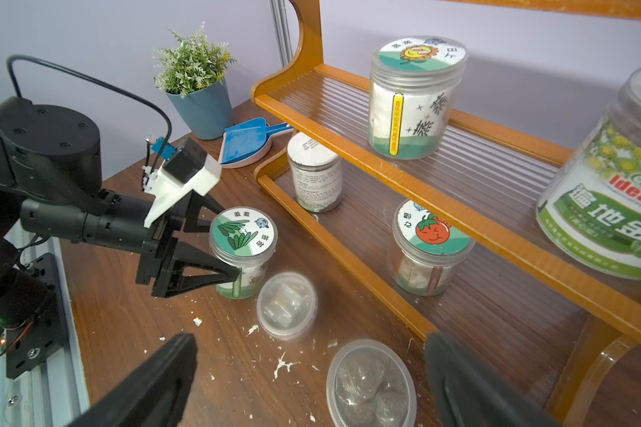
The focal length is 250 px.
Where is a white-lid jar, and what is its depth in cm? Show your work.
Pixel: (416, 65)
Edge pixels: (370, 87), (451, 105)
Size in the image = √((451 - 370)² + (105 - 87)²) = 83 px
True size ≈ 7.6 cm
Distance = focal length × true size / size in the image = 250 × 7.6 / 83 = 22.9 cm
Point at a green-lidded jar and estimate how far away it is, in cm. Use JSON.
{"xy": [242, 230], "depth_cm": 32.2}
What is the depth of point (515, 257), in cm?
18.7
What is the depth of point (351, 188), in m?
0.462
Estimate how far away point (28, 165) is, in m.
0.199
